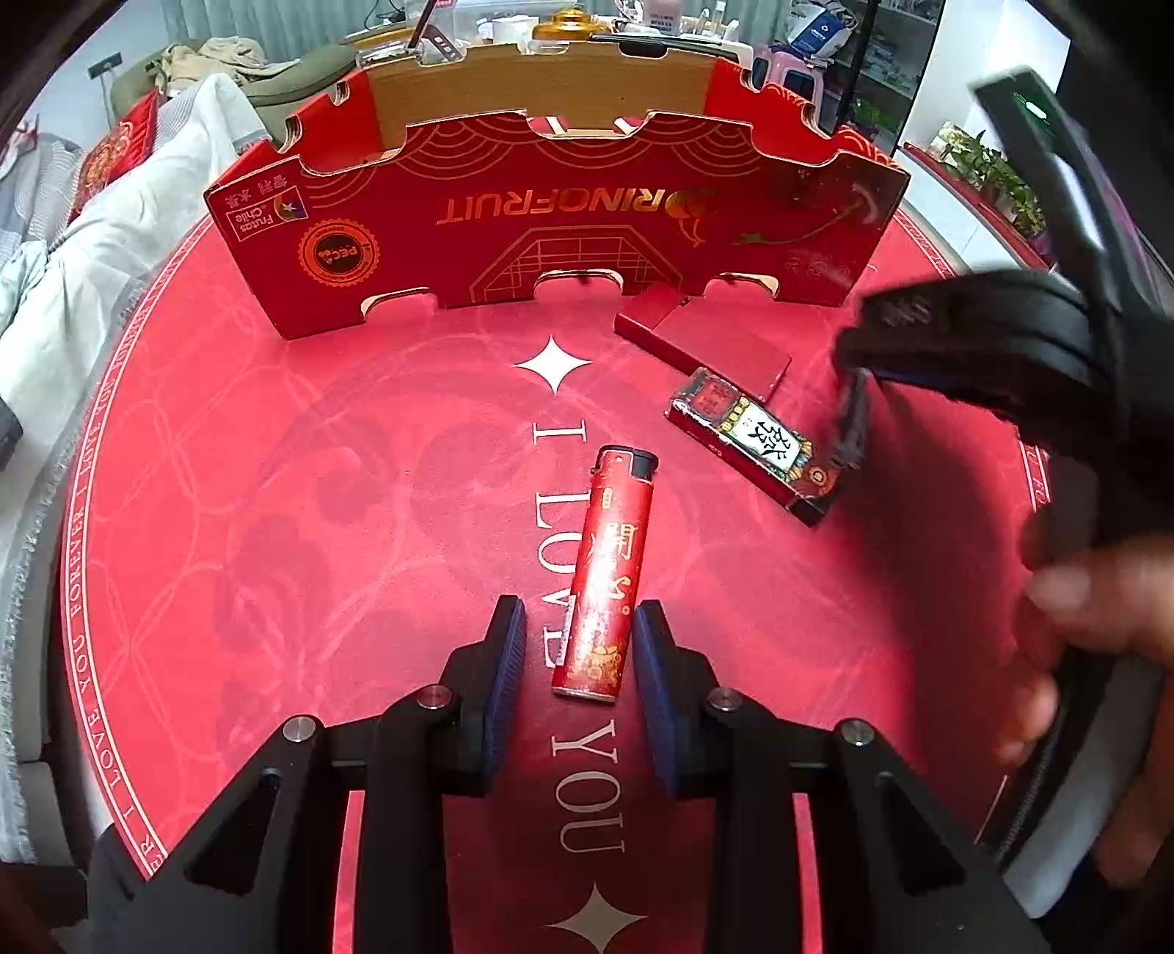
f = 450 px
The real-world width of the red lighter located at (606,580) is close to 18 millimetres.
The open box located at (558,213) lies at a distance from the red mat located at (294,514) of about 144 millimetres.
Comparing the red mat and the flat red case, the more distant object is the flat red case.
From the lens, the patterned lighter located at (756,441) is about 141 millimetres away.
